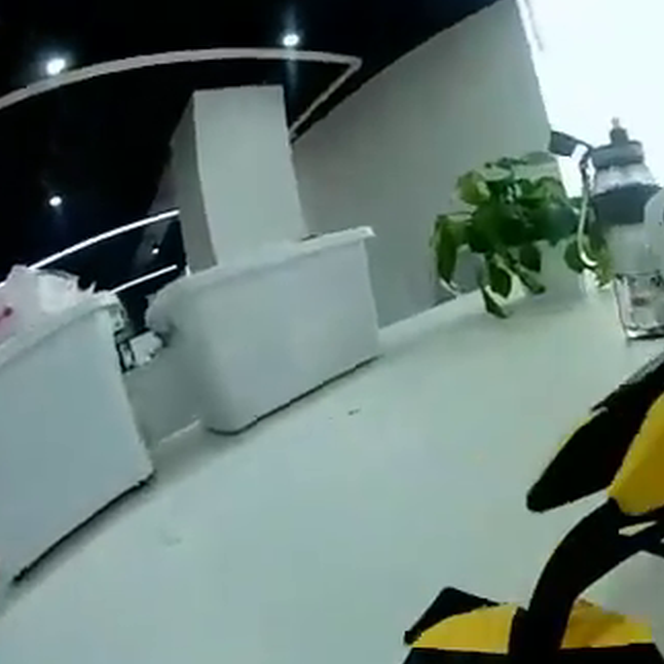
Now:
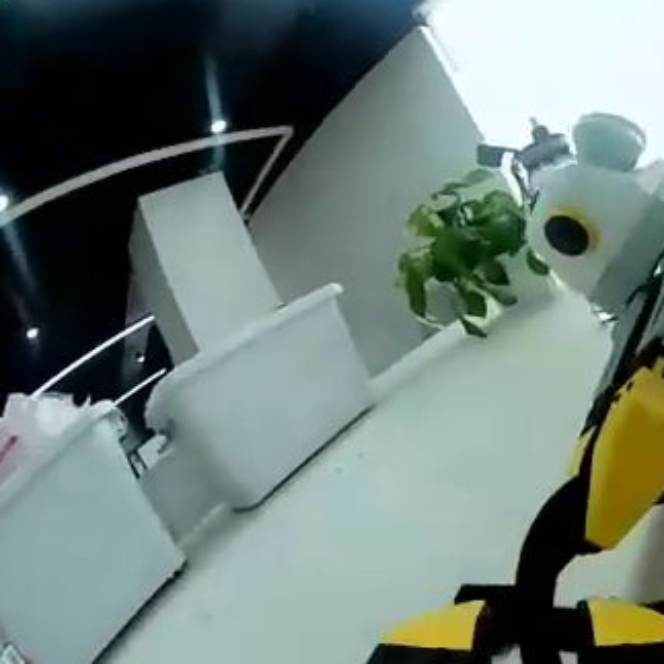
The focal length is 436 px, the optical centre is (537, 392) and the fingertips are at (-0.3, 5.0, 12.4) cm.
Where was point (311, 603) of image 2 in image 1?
[275, 555]
